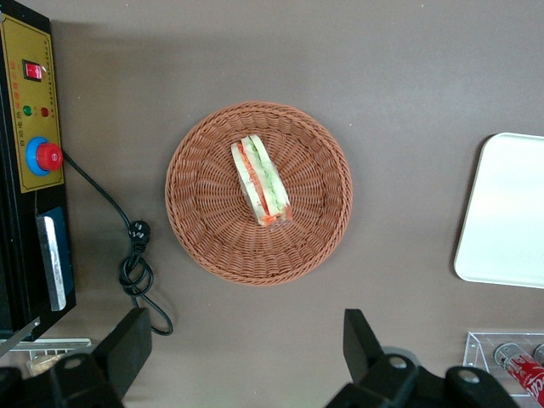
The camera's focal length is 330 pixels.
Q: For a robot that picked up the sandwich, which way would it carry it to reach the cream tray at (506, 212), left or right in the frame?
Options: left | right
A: right
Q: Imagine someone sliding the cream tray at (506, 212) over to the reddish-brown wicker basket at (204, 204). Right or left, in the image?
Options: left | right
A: left
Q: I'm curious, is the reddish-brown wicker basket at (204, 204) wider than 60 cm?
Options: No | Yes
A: No
